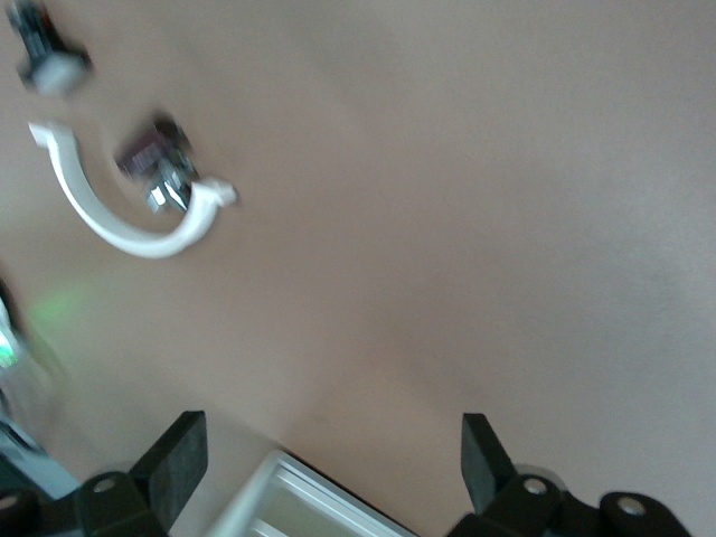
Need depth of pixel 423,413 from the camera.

44.6 centimetres.

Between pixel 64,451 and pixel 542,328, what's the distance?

72.9 centimetres.

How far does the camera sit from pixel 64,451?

67.4 centimetres.

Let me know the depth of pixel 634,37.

26.7 centimetres.

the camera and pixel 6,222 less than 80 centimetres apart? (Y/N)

Y.

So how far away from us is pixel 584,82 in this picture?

28.4 centimetres.

